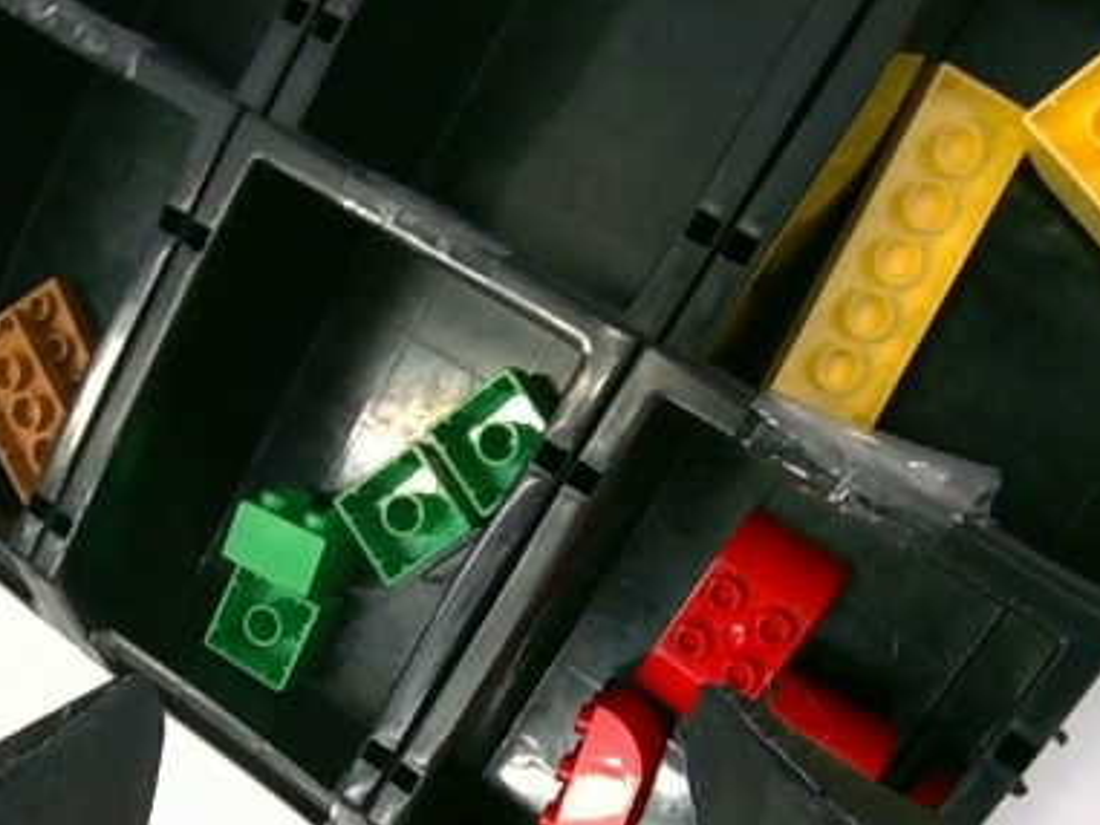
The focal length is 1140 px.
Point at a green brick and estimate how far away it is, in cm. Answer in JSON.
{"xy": [408, 517], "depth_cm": 35.0}
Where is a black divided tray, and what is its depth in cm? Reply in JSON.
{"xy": [547, 128], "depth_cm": 34.6}
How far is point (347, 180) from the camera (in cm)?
27.9
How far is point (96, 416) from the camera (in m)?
0.310
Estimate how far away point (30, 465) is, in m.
0.389
